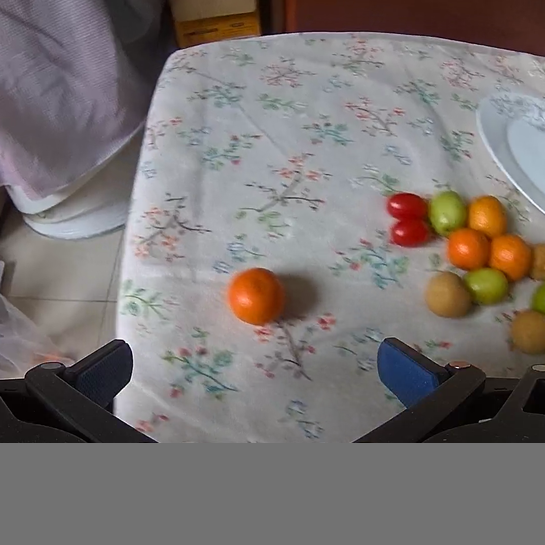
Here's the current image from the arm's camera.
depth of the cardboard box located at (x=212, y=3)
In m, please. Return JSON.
{"answer_m": 0.477}
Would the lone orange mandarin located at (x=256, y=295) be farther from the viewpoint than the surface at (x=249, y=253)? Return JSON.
{"answer": false}
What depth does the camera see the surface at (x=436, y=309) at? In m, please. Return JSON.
{"answer_m": 0.205}
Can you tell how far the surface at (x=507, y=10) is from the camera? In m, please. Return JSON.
{"answer_m": 0.365}
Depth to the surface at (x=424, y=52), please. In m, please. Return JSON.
{"answer_m": 0.393}
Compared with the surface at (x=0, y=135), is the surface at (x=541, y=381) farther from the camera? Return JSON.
{"answer": false}
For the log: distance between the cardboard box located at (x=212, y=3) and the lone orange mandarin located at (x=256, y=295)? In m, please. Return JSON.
{"answer_m": 0.459}
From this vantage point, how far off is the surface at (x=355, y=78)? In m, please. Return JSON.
{"answer_m": 0.367}
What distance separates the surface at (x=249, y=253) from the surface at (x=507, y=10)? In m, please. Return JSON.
{"answer_m": 0.455}
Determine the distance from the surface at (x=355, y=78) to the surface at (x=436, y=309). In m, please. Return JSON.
{"answer_m": 0.256}
